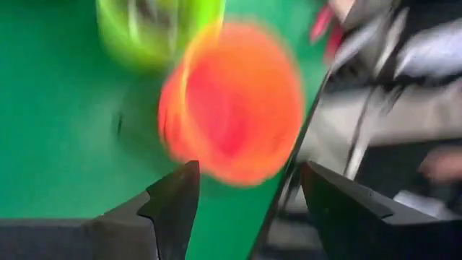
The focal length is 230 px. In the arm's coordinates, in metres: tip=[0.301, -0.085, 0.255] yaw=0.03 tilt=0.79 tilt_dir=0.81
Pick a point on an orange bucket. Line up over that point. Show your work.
Orange bucket: pixel (231, 101)
Going straight down, the gripper lands at: (128, 173)
Offset right in the image: about 0.149 m
Offset up in the image: about 0.121 m
Image right, in the arm's axes = (cos(yaw), sin(yaw)) = (cos(0.03), sin(0.03)) = (1.000, 0.030)
Image up, in the arm's axes = (-sin(yaw), cos(yaw)) = (-0.030, 1.000)
Move = offset right * image right + offset up * image up = 0.149 * (1.000, 0.030) + 0.121 * (-0.030, 1.000) = (0.145, 0.125) m
Target = tip + move = (0.301, -0.085) + (0.145, 0.125) = (0.446, 0.040) m
Distance to move = sqrt(0.145^2 + 0.125^2) = 0.191 m
Lined up to begin with (within 0.02 m)? 0.191 >= 0.02, so no
